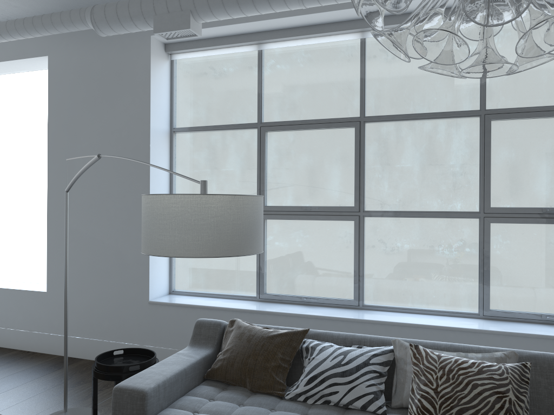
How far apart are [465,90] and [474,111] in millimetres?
18626

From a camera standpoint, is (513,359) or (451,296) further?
(451,296)

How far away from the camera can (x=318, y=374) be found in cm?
254

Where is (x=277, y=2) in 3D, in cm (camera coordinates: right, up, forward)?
(0, 133, 312)

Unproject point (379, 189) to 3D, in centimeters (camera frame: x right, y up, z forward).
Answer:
(422, 72, 1976)

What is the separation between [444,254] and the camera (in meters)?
19.6

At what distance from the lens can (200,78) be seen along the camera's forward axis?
16.8m

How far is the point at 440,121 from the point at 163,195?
20.4m

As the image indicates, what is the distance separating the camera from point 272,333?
110 inches

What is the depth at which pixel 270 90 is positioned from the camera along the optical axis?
60.5 ft

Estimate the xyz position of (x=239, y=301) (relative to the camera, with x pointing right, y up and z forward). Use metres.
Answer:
(-0.33, -0.83, 4.20)

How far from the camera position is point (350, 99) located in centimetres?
1979

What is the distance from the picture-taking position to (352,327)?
3616 mm

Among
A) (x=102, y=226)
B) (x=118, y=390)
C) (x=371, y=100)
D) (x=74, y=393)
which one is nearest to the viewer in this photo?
(x=118, y=390)

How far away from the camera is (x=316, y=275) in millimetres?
18579

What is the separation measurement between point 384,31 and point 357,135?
3.06 m

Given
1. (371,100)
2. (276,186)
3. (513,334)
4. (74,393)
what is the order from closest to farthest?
(513,334)
(74,393)
(276,186)
(371,100)

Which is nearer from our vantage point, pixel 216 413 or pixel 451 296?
pixel 216 413

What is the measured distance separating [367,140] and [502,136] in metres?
6.38

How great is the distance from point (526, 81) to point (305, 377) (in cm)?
2229

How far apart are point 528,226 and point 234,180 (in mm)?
13099

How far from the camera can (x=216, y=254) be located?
1.53m

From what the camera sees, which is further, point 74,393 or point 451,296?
point 451,296
